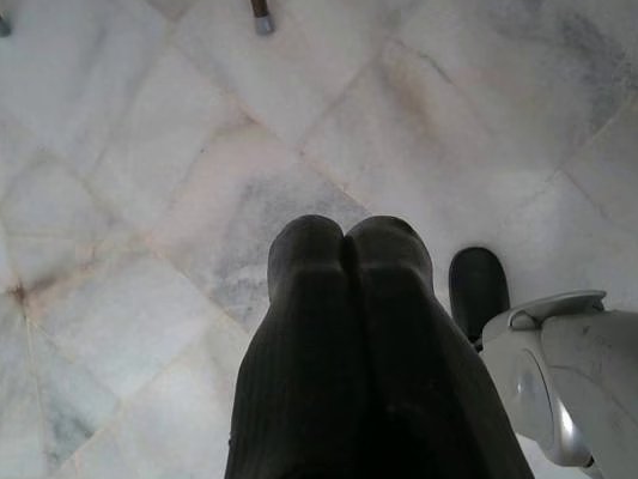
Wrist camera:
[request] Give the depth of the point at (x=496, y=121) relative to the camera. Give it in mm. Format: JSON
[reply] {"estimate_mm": 617}
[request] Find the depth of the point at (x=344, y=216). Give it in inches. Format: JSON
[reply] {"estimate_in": 25.8}
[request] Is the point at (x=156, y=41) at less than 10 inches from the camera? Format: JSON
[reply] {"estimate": false}
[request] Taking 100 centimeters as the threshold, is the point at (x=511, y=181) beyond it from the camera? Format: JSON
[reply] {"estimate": false}
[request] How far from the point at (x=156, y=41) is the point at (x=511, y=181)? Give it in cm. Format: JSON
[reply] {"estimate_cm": 53.2}
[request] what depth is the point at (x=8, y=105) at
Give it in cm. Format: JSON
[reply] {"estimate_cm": 76.9}
